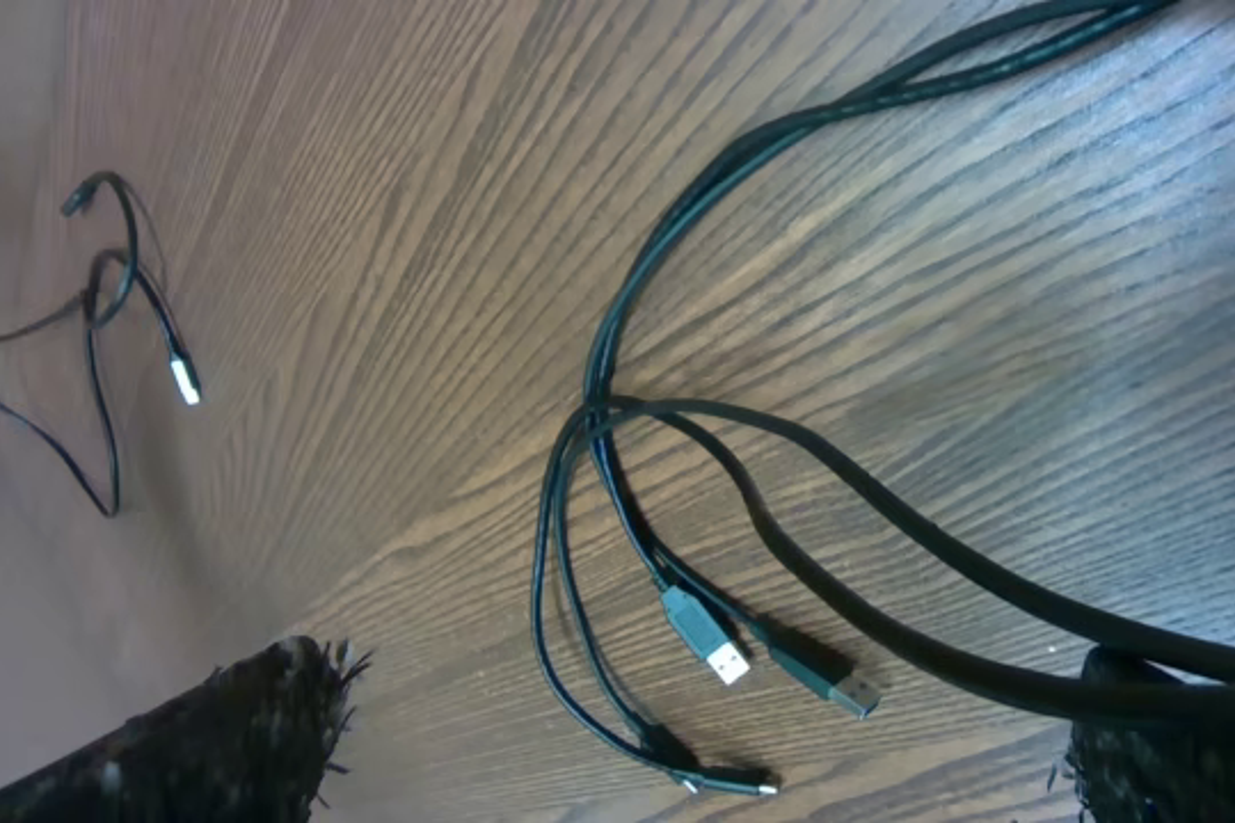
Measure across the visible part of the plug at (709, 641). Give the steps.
Physical size ~ 4.3 cm
Edge pixels: (667, 588), (738, 678)
Size in pixels = sqrt((738 - 667)**2 + (678 - 588)**2) = 115 px
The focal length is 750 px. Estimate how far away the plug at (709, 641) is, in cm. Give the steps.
Depth = focal length * physical size / size in pixels = 750 * 4.3 / 115 = 28.0 cm
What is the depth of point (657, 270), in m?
0.250
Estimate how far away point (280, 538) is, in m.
0.475
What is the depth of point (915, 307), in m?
0.204
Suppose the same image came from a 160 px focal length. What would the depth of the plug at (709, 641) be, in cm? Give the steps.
Depth = focal length * physical size / size in pixels = 160 * 4.3 / 115 = 6.0 cm
